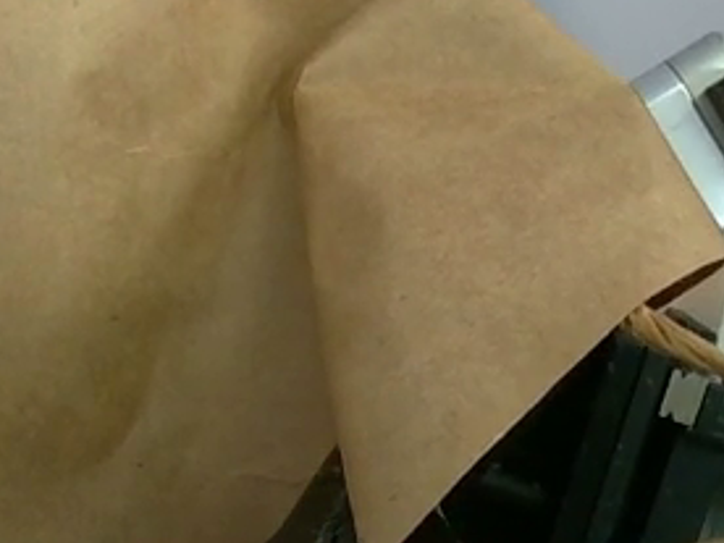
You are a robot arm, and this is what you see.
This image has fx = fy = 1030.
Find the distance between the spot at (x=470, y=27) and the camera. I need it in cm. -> Approx. 15.8 centimeters
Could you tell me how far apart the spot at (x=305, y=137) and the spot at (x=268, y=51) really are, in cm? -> Approx. 1.8 centimeters
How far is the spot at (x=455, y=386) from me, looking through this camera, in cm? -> Approx. 11.8 centimeters
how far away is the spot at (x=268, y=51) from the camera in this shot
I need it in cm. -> Approx. 16.5 centimeters
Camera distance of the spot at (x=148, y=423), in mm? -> Approx. 164 millimeters
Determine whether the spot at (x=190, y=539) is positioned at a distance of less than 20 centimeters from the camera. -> Yes
